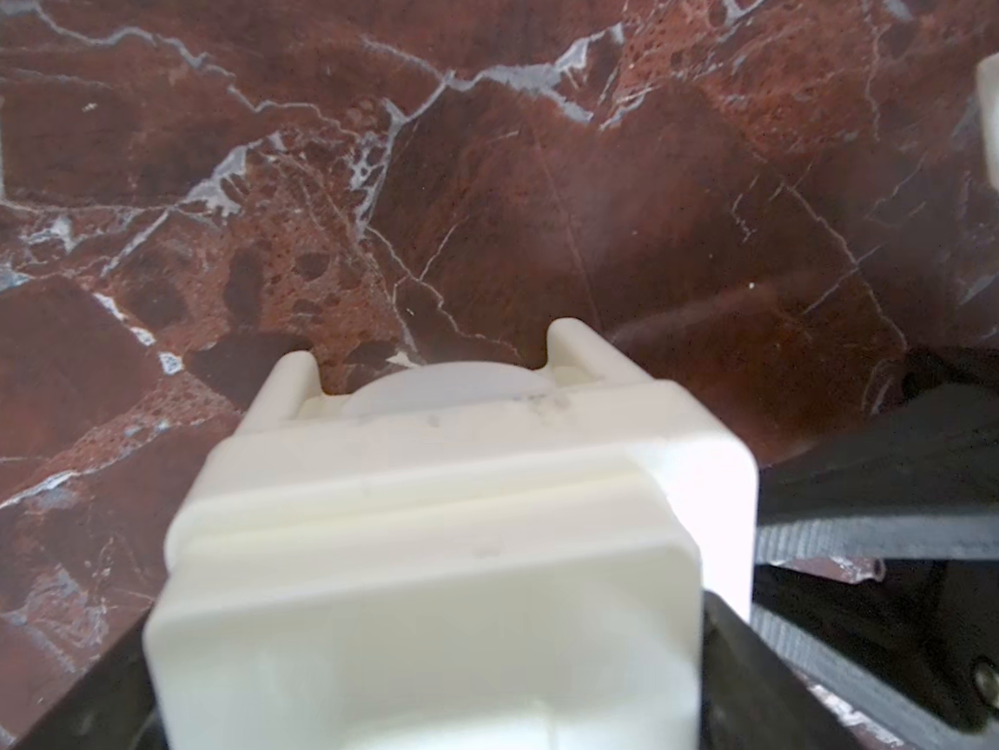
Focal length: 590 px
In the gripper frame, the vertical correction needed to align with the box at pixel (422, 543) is 2.3 cm up.
